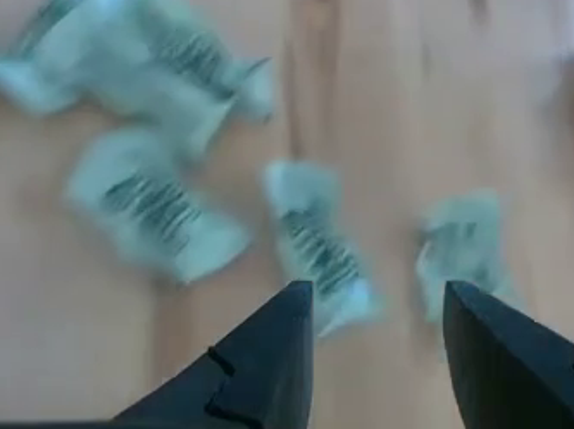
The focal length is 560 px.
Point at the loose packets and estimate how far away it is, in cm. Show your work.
Pixel: (143, 202)
Edge pixels: (93, 143), (211, 272)
Size in pixels = √((211 - 93)² + (272 - 143)²) = 175 px
True size ≈ 5.2 cm
Distance = focal length · true size / size in pixels = 560 · 5.2 / 175 = 16.6 cm
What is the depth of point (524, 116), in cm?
22.2
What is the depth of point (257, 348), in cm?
7.6
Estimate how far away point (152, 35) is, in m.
0.173
